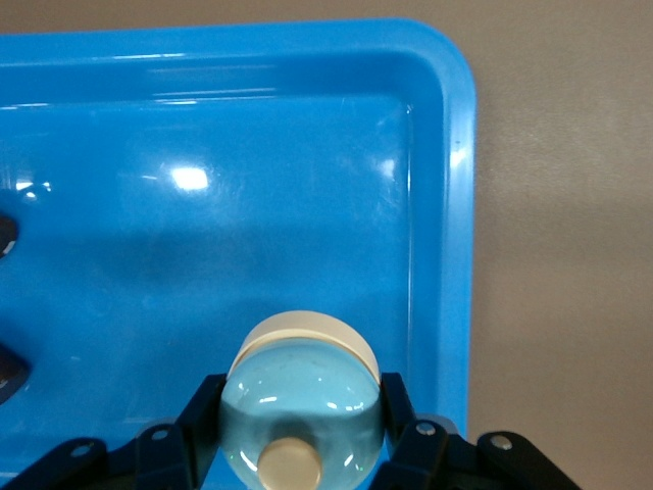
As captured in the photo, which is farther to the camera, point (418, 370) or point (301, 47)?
point (418, 370)

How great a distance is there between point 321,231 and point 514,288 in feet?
0.34

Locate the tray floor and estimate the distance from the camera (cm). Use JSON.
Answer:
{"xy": [255, 204], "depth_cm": 20.8}

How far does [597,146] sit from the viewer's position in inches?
7.65

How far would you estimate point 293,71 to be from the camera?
0.18 metres

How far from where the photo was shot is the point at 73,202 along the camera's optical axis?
21.6cm

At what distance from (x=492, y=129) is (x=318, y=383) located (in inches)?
5.99

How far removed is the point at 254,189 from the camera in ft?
0.68

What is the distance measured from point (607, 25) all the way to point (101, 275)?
0.952 feet

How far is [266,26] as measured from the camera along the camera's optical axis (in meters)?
0.17

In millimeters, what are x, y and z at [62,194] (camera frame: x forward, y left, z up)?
(217, 147, 29)

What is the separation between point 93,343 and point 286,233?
130mm

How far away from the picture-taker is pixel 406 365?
21.0 cm

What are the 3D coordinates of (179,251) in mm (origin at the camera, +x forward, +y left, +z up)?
(214, 81, -3)

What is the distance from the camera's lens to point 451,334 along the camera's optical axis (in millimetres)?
179

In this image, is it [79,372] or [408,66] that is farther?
[79,372]

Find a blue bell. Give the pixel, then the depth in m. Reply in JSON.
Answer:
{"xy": [301, 383], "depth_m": 0.122}

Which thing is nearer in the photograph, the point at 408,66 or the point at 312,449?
the point at 312,449

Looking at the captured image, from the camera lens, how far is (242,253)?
21.1cm
